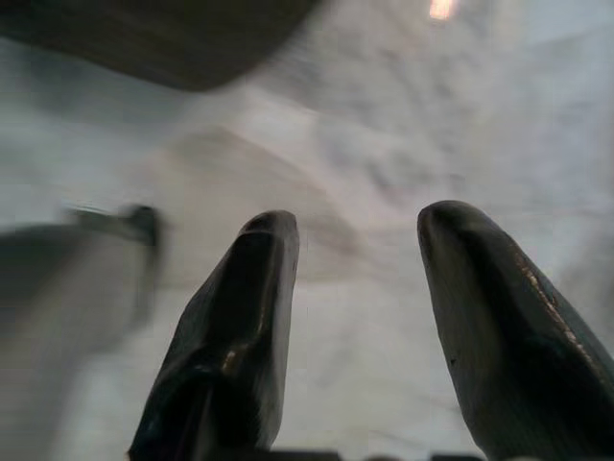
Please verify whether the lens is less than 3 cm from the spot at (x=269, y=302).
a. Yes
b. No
b. No
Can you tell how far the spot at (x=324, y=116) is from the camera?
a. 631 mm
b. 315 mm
a. 631 mm
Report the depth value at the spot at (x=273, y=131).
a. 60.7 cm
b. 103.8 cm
a. 60.7 cm
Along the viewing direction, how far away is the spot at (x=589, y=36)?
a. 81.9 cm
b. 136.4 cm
a. 81.9 cm
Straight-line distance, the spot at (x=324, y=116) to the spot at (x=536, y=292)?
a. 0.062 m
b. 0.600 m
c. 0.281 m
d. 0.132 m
b. 0.600 m
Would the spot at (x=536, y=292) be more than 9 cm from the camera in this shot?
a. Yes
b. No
b. No
